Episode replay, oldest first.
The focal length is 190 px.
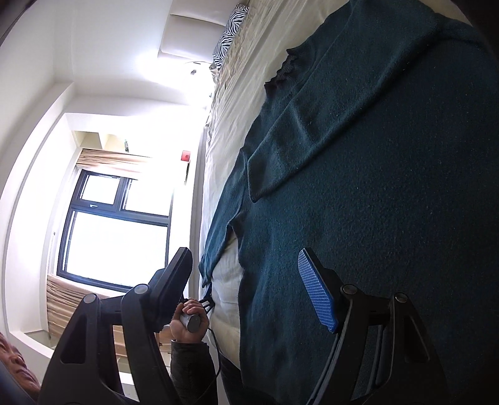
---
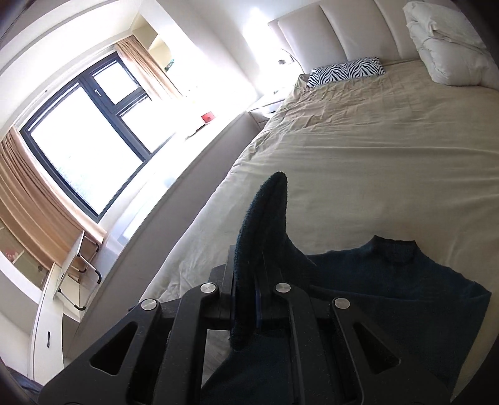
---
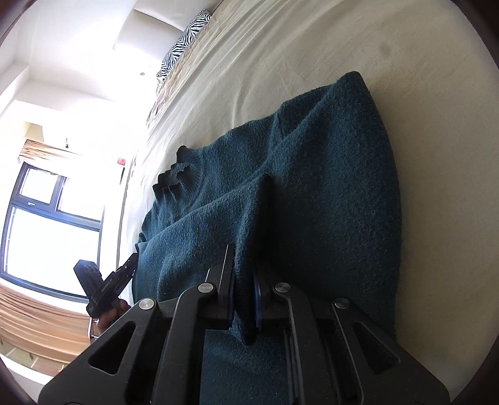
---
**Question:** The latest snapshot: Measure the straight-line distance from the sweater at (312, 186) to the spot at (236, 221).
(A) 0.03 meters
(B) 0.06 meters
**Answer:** B

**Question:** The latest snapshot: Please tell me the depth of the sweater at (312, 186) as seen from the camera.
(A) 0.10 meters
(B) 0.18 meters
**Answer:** A

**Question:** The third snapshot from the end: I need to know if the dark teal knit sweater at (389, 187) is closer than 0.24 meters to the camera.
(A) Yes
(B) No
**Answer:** A

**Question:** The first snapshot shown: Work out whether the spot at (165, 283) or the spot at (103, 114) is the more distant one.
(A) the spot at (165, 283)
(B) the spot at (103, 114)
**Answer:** B

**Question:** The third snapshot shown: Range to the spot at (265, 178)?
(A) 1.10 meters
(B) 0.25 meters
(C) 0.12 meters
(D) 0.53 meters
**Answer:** C

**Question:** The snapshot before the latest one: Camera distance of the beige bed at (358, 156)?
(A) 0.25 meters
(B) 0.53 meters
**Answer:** B

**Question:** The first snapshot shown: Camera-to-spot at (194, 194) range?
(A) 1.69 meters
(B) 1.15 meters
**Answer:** A

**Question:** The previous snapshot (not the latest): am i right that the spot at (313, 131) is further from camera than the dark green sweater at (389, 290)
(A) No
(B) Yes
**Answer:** B

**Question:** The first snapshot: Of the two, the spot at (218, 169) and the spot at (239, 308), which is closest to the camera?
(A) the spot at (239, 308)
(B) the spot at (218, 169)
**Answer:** A

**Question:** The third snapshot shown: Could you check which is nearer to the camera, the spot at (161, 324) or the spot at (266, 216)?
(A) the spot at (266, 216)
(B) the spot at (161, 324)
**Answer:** B

